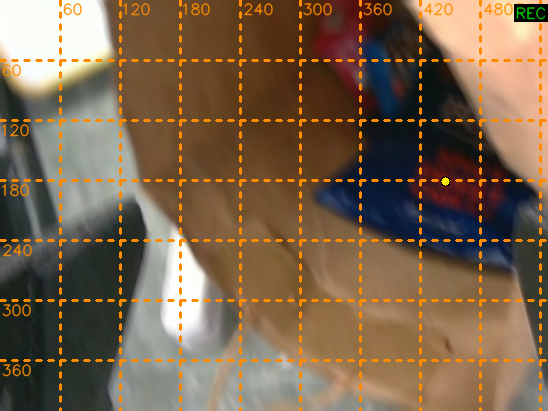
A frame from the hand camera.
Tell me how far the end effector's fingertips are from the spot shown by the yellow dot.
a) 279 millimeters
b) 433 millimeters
a
